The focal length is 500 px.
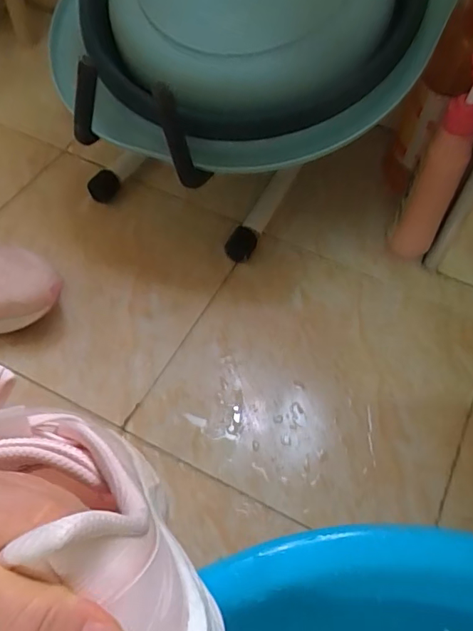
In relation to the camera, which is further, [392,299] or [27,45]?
[27,45]

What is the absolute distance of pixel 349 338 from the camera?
0.56m

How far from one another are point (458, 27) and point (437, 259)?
0.843ft

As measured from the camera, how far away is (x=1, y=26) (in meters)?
0.83

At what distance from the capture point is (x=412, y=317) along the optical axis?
1.870 ft

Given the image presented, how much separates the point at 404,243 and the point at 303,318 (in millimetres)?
159

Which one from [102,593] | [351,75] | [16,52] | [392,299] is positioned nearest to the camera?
[102,593]

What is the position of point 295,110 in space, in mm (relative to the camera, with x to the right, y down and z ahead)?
(53, -182, 456)

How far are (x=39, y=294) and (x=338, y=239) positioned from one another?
357mm

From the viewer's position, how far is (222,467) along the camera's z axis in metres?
0.46

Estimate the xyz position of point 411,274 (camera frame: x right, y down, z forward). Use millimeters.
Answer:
(210, -48, 599)

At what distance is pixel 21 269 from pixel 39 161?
0.26m

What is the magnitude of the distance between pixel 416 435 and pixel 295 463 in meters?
0.13

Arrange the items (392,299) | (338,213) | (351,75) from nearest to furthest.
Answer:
1. (351,75)
2. (392,299)
3. (338,213)

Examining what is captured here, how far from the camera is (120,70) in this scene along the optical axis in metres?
0.50

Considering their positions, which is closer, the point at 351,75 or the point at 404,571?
the point at 404,571

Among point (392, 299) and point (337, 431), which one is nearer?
point (337, 431)

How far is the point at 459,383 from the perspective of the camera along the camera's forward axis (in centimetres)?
52.6

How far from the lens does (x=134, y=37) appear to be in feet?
1.62

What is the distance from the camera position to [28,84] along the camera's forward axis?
789 mm

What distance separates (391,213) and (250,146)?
9.79 inches

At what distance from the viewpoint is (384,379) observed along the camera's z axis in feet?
1.75

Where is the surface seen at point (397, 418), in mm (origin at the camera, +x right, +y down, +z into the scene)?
(167, 107, 508)
